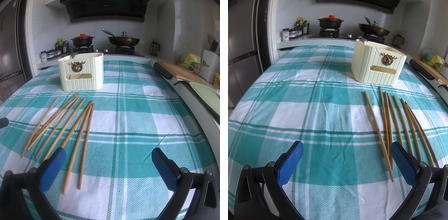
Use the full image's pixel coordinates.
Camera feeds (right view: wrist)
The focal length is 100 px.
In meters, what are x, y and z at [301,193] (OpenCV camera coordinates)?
(-0.056, 0.119, 0.108)

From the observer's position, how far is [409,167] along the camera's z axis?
0.198 feet

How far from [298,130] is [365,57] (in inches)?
9.86

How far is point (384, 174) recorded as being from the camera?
0.136 meters

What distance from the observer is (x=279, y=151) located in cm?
15.2

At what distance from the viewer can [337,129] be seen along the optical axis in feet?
0.644

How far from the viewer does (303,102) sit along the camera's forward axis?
240mm

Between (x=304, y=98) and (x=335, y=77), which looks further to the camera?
(x=335, y=77)

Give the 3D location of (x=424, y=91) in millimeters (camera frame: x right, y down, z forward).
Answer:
(386, -87, 349)

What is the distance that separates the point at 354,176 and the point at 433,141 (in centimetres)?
22.8

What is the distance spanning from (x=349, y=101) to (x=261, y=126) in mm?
216

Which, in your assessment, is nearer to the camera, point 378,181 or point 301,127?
point 378,181

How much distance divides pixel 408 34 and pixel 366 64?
1097 millimetres

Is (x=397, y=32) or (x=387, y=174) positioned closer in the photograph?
(x=387, y=174)

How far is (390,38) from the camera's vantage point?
98.0 centimetres

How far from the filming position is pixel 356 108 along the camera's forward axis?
0.785 feet

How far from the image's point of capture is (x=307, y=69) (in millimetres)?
363
